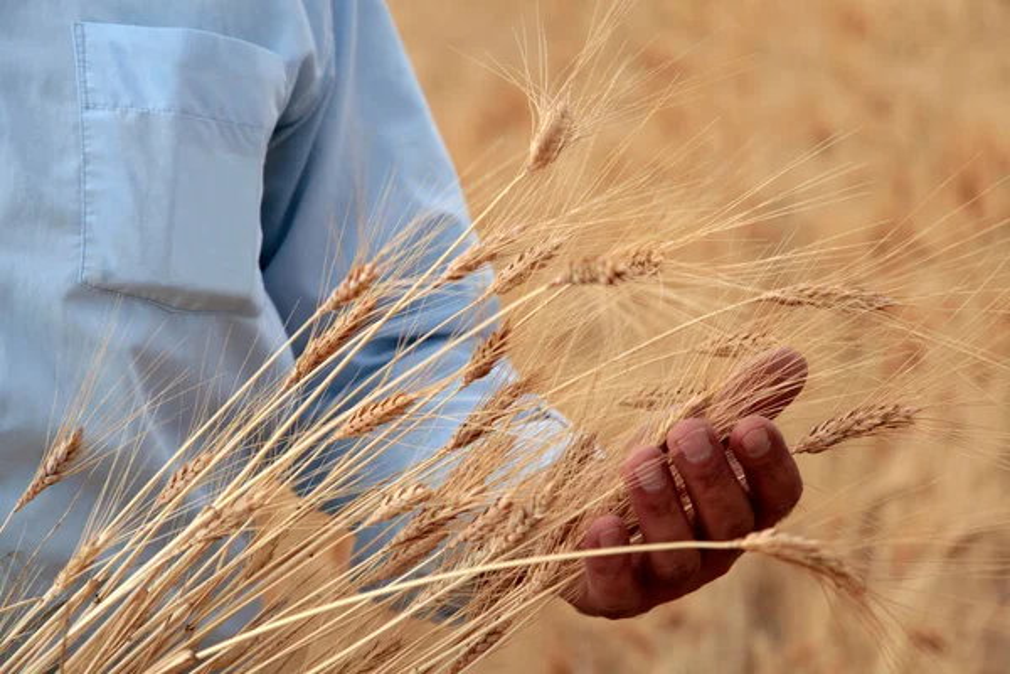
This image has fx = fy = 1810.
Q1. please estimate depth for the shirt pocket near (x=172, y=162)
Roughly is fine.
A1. 0.87 m or so.

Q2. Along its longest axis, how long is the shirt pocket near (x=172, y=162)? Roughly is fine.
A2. Around 0.14 m, longest side.

